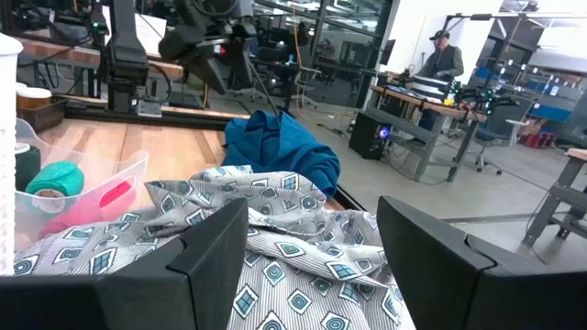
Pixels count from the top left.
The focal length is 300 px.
Estimate the camera's range to the grey patterned cloth at pixel (275, 266). In meters, please.
About 0.22 metres
The point at (448, 214) is how far from the grey patterned cloth at pixel (275, 266)? In meters, please.
About 2.74 metres
the point at (448, 214) further from lens than the point at (494, 113)
Reply YES or NO.
NO
What distance separates the point at (66, 243) from the camera? In meters, please.
About 0.23 metres
I need the actual distance from the point at (494, 113) to the point at (437, 305), not the on-screen one. In meters, please.
About 4.28 metres
distance from camera to the point at (462, 241)? In meters, please.
About 0.07 metres
